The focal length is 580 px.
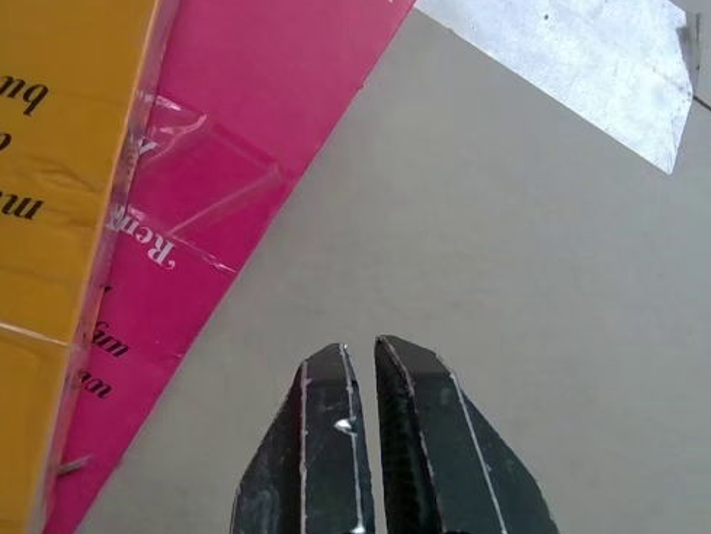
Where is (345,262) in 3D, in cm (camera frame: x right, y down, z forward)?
(-0.3, -0.1, 14.0)

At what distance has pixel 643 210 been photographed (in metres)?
0.18

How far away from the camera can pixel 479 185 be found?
0.16 metres

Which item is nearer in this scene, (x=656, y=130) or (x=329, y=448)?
(x=329, y=448)

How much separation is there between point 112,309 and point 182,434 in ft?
0.10

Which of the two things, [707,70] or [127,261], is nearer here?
[127,261]

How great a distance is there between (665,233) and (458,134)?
0.246 ft

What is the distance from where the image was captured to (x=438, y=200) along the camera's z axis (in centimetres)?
15.6

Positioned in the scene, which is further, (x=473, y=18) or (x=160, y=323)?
(x=473, y=18)

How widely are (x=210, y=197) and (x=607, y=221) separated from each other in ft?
0.39

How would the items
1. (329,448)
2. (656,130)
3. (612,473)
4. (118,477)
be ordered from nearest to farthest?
(329,448)
(118,477)
(612,473)
(656,130)

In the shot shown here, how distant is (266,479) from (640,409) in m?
0.13

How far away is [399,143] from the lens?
0.16 m

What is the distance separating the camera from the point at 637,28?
0.20 metres

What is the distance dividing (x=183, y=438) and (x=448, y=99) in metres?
0.11

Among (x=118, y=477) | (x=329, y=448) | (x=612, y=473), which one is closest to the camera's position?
(x=329, y=448)

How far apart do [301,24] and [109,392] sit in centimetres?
8.9

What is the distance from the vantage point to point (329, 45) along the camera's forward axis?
0.13m

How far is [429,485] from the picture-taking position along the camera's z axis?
63 mm

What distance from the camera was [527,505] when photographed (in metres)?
0.06

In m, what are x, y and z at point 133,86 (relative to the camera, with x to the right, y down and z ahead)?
(-0.039, -0.032, 0.099)

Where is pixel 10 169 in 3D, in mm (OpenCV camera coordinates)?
(-56, -16, 89)

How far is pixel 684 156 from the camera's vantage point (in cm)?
19.6
